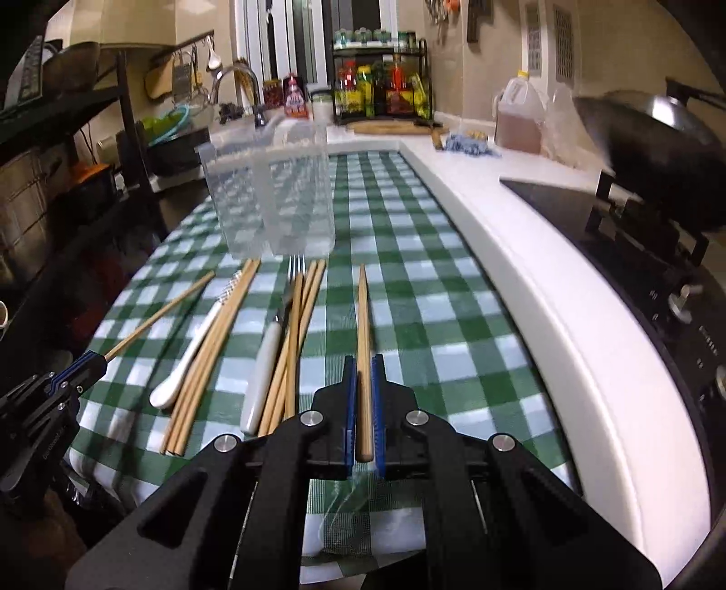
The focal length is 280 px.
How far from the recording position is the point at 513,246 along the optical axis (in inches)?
8.98

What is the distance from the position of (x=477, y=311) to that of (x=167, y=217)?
3.260ft

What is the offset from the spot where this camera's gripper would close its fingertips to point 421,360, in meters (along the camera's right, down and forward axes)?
(0.045, 0.013, 0.080)

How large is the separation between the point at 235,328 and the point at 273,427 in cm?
11.3

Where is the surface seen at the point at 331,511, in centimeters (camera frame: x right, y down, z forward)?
(-1.9, 12.5, 12.7)

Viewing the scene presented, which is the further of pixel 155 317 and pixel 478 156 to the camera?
pixel 478 156

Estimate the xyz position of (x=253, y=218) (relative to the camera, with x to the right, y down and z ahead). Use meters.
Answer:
(-0.128, -0.093, 0.301)

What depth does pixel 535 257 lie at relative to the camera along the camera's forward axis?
0.701 feet

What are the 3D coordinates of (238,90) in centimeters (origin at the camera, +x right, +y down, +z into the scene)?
(-60.1, -100.4, 97.5)

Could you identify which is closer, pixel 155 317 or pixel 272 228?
pixel 155 317

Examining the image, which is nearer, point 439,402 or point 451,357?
point 439,402

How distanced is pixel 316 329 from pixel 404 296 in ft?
0.295

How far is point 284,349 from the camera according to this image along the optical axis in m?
0.217

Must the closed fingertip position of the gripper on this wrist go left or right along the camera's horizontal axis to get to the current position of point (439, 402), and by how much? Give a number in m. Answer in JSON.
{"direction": "right", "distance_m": 0.052}

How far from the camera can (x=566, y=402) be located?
134 millimetres

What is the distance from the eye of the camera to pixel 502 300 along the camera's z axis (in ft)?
0.827

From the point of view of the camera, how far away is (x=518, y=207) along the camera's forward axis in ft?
0.985

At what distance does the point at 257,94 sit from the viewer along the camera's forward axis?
2.950 feet

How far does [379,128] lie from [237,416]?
2.749 feet

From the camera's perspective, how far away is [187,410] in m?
0.171

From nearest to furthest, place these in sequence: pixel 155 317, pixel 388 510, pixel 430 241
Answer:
pixel 388 510, pixel 155 317, pixel 430 241

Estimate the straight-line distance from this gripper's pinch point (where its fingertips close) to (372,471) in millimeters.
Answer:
73

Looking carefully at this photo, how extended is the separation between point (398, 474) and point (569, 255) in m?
0.261

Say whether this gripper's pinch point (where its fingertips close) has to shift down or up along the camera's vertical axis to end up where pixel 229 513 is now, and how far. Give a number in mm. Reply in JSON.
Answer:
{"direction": "down", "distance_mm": 17}

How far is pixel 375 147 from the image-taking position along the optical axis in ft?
2.281

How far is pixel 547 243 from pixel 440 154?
1.216ft

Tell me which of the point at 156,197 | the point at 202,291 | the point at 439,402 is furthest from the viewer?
the point at 156,197
